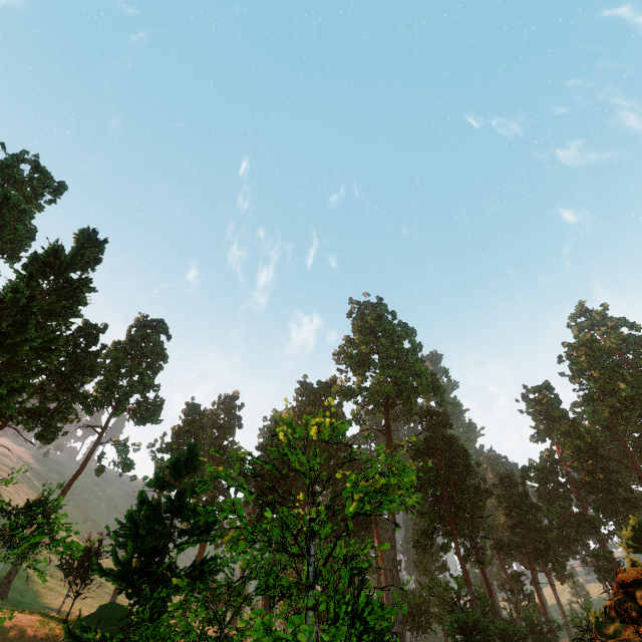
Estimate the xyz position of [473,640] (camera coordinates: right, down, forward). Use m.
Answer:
(13.60, 28.41, 28.55)

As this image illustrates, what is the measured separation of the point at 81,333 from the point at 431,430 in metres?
48.2

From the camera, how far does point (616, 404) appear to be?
46.7m

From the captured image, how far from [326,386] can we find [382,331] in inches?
586

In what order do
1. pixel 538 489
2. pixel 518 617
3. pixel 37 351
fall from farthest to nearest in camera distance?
pixel 518 617 → pixel 538 489 → pixel 37 351

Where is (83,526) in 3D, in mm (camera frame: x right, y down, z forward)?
(-56631, 48968, 76625)

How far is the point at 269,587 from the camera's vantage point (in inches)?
515

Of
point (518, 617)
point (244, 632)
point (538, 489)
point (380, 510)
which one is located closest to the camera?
point (380, 510)

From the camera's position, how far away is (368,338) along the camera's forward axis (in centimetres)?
5706

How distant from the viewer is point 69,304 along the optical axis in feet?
105

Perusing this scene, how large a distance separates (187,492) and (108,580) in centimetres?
514

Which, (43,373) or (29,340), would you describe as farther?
(43,373)

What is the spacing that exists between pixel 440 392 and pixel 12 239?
5881 cm

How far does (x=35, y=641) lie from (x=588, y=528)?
57826mm

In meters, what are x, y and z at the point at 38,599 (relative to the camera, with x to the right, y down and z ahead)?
(-27.53, 27.14, 31.30)

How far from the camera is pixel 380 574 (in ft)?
214

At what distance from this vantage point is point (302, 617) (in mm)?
4617

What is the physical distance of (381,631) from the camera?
15.2 meters

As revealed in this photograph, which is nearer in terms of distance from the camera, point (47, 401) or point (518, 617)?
point (47, 401)

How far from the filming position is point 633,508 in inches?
1791

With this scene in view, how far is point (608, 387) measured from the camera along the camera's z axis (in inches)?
2019

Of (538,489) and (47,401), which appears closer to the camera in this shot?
(47,401)

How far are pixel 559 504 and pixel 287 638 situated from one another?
196 ft
